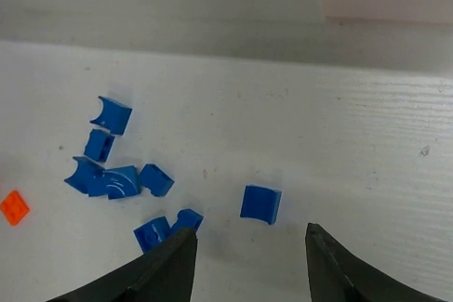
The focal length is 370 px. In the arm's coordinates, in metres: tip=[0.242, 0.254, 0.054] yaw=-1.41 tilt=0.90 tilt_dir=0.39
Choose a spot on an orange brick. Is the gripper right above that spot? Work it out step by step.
Orange brick: at (14, 208)
Spot straight below the gripper: (269, 225)
Error right in the image ≈ -0.162 m
Error up in the image ≈ 0.007 m
Image right, in the arm's axes = (cos(yaw), sin(yaw)) = (cos(-1.41), sin(-1.41)) = (0.160, -0.987)
Image up, in the arm's axes = (-sin(yaw), cos(yaw)) = (0.987, 0.160)
Move = error right * image right + error up * image up = -0.162 * (0.160, -0.987) + 0.007 * (0.987, 0.160) = (-0.019, 0.161) m
Goal = tip + move = (0.242, 0.254) + (-0.019, 0.161) = (0.223, 0.415) m
Distance to move = sqrt((-0.019)^2 + 0.161^2) = 0.162 m
Lined up (within 0.02 m)? 0.162 >= 0.02, so no
